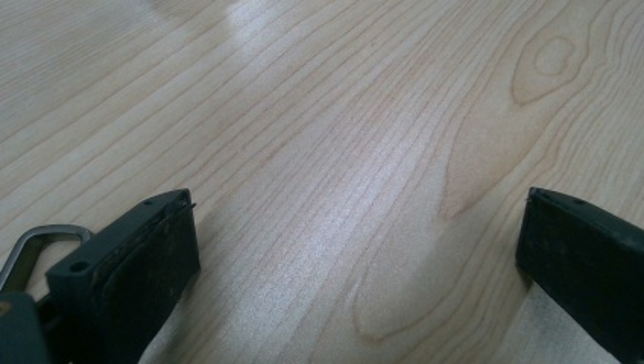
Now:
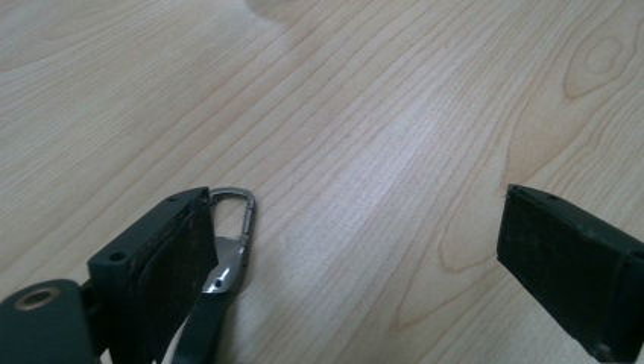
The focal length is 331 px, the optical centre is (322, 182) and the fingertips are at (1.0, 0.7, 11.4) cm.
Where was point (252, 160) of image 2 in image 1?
[107, 185]
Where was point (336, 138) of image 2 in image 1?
[225, 155]
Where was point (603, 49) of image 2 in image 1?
[553, 49]
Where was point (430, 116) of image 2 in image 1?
[349, 126]
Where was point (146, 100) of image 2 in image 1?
out of view
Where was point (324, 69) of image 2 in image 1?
[220, 69]
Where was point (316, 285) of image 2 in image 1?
out of view
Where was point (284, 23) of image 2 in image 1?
[179, 17]
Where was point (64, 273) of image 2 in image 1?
out of view
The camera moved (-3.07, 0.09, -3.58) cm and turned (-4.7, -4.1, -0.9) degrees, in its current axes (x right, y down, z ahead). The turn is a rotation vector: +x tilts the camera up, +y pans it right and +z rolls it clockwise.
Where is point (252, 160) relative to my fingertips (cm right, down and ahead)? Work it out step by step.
In image 1: (107, 185)
Lens distortion: small
With the camera's turn undone = (107, 185) rotated by (4.7, 4.1, 0.9) degrees = (139, 155)
Parallax in x = 139 − 252 = -113 px
Pixels from centre = 139 − 322 = -183 px
Depth = (focal length × move right − pixels from centre × move ahead) ÷ parallax = (331 × (-3.07) − (-183) × (-3.58)) ÷ (-113) = (-1016.17 − 655.14) ÷ (-113) = -1671.31 ÷ (-113) = 14.8 cm
Right of the camera = (x − centre x) × depth ÷ focal length = (252 − 322) × 14.8 ÷ 331 = -3.1 cm
Down from the camera = (y − centre y) × depth ÷ focal length = (160 − 182) × 14.8 ÷ 331 = -1.0 cm
From the fingertips = (right, down, depth) − fingertips = (-3.1, -1.0, 14.8) − (1.0, 0.7, 11.4) = (-4.1, -1.7, 3.4) cm
Between the fingers? no
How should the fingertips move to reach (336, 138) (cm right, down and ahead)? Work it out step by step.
In image 1: (225, 155)
Lens distortion: small
With the camera's turn undone = (225, 155) rotated by (4.7, 4.1, 0.9) degrees = (250, 127)
Parallax in x = 250 − 336 = -86 px
Pixels from centre = 250 − 322 = -72 px
Depth = (focal length × move right − pixels from centre × move ahead) ÷ parallax = (331 × (-3.07) − (-72) × (-3.58)) ÷ (-86) = (-1016.17 − 257.76) ÷ (-86) = -1273.93 ÷ (-86) = 14.8 cm
Right of the camera = (x − centre x) × depth ÷ focal length = (336 − 322) × 14.8 ÷ 331 = 0.6 cm
Down from the camera = (y − centre y) × depth ÷ focal length = (138 − 182) × 14.8 ÷ 331 = -2.0 cm
From the fingertips = (right, down, depth) − fingertips = (0.6, -2.0, 14.8) − (1.0, 0.7, 11.4) = (-0.4, -2.7, 3.4) cm
Between the fingers? no
